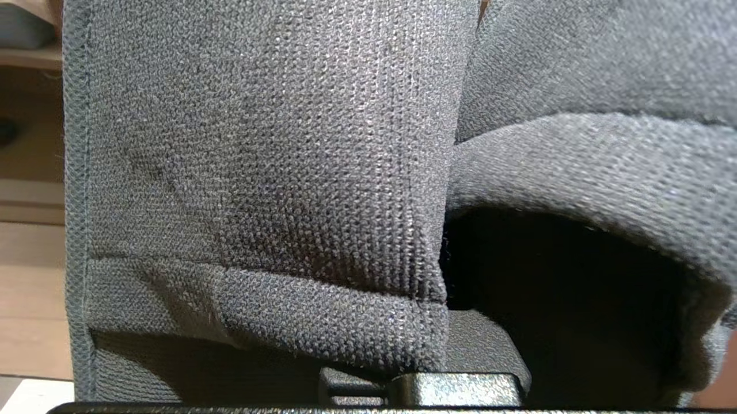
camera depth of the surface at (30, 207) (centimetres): 86.4
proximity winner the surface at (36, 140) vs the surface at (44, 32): surface at (44, 32)
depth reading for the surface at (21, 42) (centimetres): 64.9
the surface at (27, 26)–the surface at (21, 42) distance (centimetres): 3.2
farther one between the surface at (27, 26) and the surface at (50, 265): surface at (50, 265)
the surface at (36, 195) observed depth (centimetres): 88.7
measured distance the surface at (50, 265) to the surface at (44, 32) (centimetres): 50.0
